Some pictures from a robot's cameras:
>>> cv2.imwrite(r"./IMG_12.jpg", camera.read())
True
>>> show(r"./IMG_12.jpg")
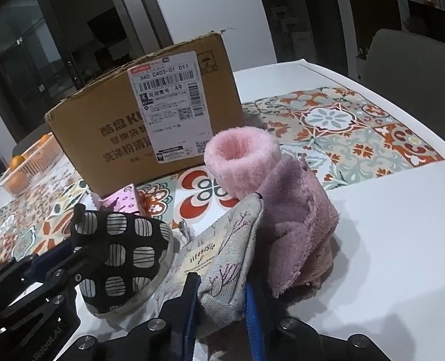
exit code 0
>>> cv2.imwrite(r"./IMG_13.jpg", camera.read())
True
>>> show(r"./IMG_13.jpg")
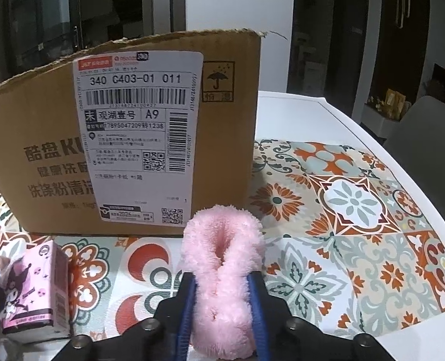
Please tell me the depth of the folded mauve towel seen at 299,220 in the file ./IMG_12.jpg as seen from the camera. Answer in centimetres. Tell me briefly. The camera is 13.5 cm from the folded mauve towel seen at 299,220 in the file ./IMG_12.jpg.
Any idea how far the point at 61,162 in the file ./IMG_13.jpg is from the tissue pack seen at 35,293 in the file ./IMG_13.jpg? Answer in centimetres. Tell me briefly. approx 9.2 cm
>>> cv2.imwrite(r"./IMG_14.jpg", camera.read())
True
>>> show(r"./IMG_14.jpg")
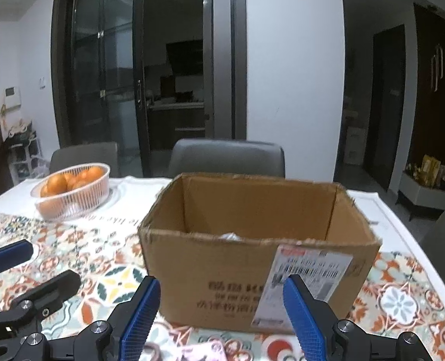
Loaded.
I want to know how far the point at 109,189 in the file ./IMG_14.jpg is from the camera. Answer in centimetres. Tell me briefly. I'd estimate 67.5 cm.
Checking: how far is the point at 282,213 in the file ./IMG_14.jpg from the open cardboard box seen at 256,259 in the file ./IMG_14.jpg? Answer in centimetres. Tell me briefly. Roughly 14.9 cm in a straight line.
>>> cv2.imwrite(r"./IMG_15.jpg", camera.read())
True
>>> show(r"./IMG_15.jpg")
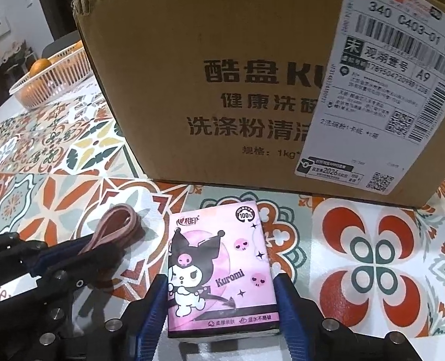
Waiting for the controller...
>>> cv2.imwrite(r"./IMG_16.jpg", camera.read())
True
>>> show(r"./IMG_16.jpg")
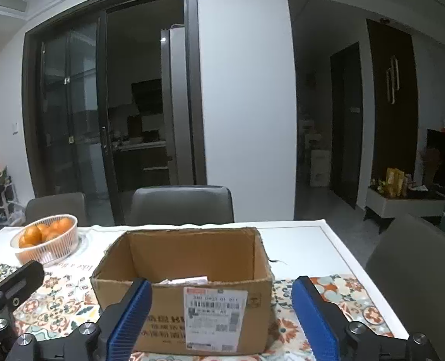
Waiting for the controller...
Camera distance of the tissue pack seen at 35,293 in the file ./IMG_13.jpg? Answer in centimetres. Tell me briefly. Roughly 10.8 cm from the viewpoint.
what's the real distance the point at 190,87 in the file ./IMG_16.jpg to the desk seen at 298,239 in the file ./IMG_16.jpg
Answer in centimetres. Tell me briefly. ~117.3 cm
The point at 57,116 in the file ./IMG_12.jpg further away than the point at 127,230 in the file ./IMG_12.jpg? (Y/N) Y
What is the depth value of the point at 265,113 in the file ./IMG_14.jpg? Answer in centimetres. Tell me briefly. Looks like 137.6 cm.
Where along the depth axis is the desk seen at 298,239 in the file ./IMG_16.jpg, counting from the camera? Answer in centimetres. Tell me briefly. 61.7 cm, roughly.
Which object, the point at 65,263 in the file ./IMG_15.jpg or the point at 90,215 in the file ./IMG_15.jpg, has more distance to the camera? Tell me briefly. I'd go with the point at 90,215 in the file ./IMG_15.jpg.
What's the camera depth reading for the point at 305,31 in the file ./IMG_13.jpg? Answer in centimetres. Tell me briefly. Its depth is about 288.7 cm.
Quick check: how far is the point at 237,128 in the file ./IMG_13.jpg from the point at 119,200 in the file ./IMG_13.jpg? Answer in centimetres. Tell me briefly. roughly 9.7 cm
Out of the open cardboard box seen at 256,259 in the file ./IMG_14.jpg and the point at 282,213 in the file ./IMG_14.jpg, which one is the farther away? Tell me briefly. The point at 282,213 in the file ./IMG_14.jpg is the more distant one.
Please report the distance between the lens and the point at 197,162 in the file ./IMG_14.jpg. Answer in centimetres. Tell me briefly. About 74.6 cm from the camera.
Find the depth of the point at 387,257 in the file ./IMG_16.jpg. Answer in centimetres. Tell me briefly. The depth is 46.0 cm.
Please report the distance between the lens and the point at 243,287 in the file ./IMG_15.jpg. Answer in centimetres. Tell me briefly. I'd say 9.8 cm.
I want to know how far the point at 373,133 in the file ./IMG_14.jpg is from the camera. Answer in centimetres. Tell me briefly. 283.8 cm or so.
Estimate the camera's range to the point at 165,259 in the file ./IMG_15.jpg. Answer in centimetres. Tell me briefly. Approximately 14.2 cm.
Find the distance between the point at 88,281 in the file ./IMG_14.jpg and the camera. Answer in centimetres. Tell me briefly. That's 32.2 cm.
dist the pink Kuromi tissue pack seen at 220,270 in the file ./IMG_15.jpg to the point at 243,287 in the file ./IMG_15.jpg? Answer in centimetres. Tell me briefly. My estimate is 1.4 cm.
